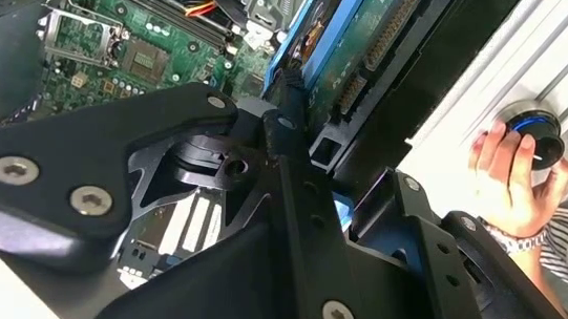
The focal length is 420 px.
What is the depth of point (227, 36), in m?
0.398
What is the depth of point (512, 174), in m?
0.429
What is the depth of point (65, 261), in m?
0.062
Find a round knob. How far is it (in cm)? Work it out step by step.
Location: (526, 118)
Endpoints: (517, 102), (556, 160)
Size in the image = sqrt((556 - 517)^2 + (160 - 102)^2) = 70 px
True size: about 7.3 cm
Distance from the camera = focal length * true size / size in the image = 420 * 7.3 / 70 = 43.8 cm
